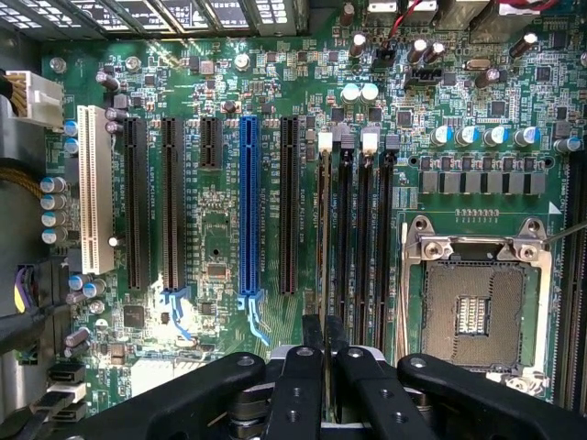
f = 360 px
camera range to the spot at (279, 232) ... 18.7 centimetres
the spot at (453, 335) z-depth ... 18.6 centimetres
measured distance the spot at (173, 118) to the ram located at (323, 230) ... 9.4 centimetres
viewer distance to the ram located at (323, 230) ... 18.4 centimetres
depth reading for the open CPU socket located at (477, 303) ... 18.4 centimetres
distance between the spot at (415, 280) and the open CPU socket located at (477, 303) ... 3.4 centimetres
